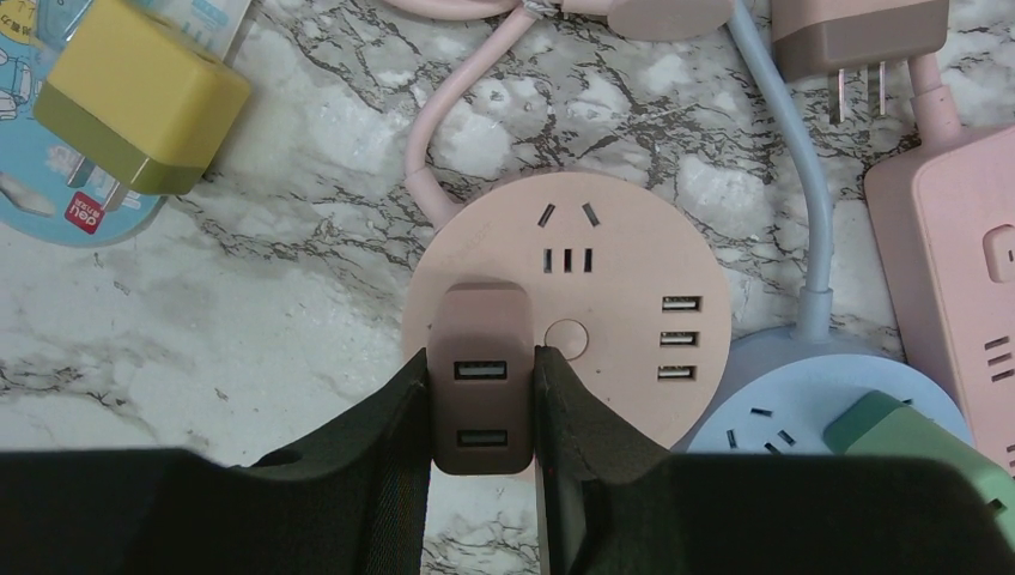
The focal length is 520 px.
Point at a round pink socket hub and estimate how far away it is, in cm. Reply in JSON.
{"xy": [572, 234], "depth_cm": 15.8}
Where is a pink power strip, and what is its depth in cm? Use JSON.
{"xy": [938, 188], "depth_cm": 15.5}
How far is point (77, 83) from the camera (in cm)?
14.5
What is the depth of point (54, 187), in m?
0.18
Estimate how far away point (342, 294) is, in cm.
19.2
